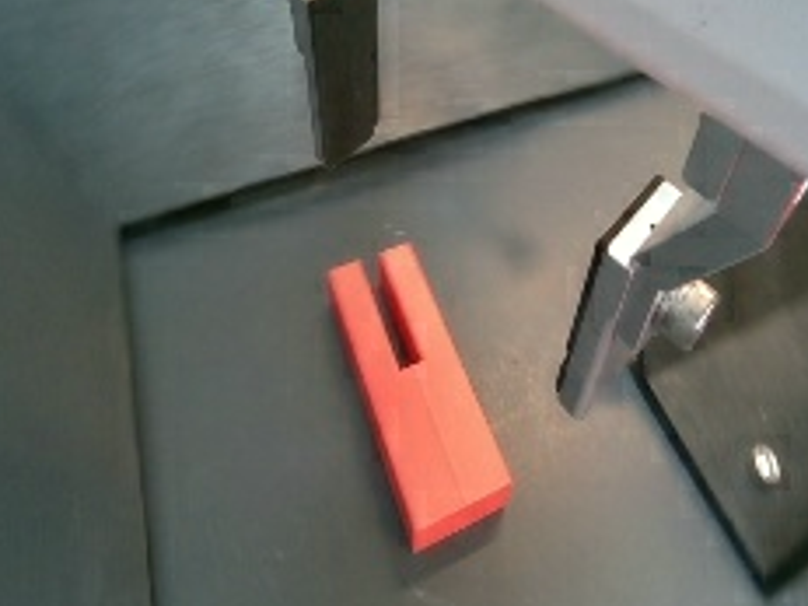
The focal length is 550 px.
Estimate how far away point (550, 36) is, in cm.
32.2
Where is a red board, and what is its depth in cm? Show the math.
Pixel: (445, 471)
Endpoints: (367, 411), (467, 378)
Apparent span = √((467 - 367)² + (411 - 378)²) = 105 px
True span ≈ 4.1 cm
Depth = focal length × true span / apparent span = 550 × 4.1 / 105 = 21.5 cm
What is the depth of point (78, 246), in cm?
23.3
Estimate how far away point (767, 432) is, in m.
0.227
